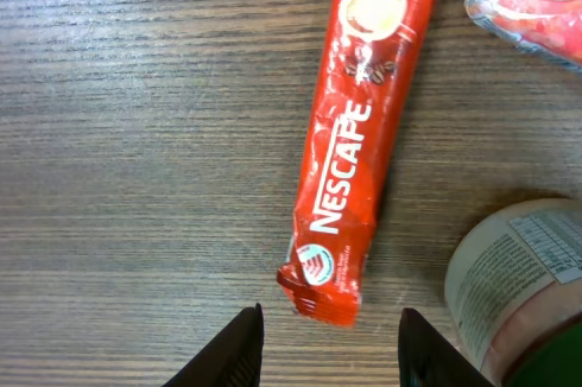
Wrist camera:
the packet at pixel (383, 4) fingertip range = 8.9 centimeters
